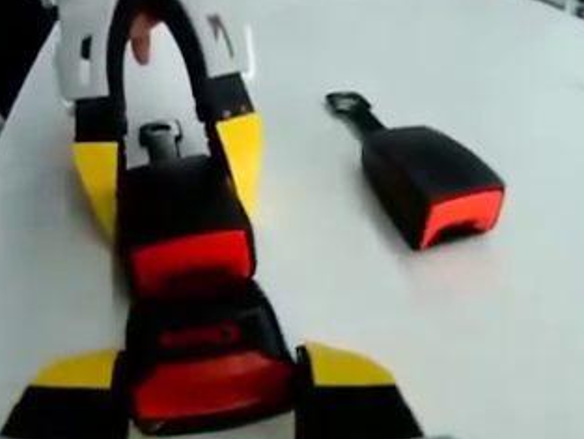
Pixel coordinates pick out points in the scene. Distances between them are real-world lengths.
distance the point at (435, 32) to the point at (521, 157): 0.301 m
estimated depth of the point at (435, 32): 0.461 m
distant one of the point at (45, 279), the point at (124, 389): the point at (45, 279)
